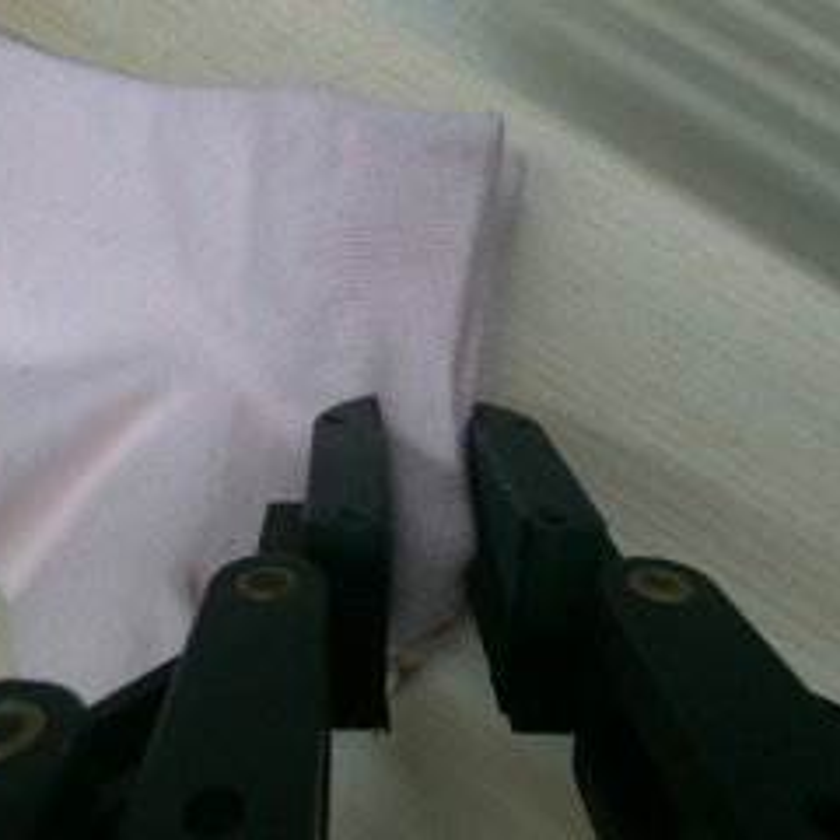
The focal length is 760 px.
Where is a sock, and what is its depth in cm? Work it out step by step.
Location: (50, 351)
Opposite edges: (1, 591), (72, 64)
Apparent span = sqrt((72 - 1)^2 + (591 - 64)^2) = 532 px
True span: about 7.4 cm
Distance = focal length * true span / apparent span = 760 * 7.4 / 532 = 10.6 cm
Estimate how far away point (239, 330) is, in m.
0.096
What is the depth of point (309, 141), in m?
0.095
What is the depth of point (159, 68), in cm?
11.8
